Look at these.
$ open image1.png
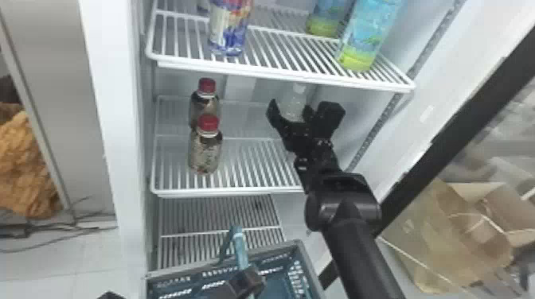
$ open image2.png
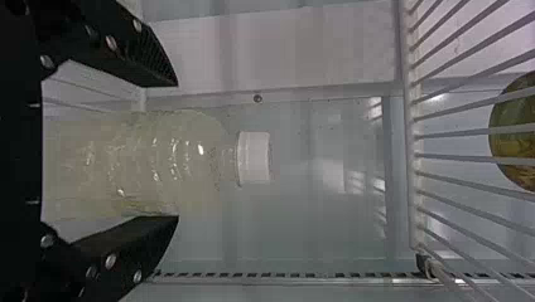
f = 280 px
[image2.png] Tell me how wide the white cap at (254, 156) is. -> 1.7 cm
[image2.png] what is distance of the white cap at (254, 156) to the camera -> 14.5 cm
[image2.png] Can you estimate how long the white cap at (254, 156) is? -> 2.7 cm
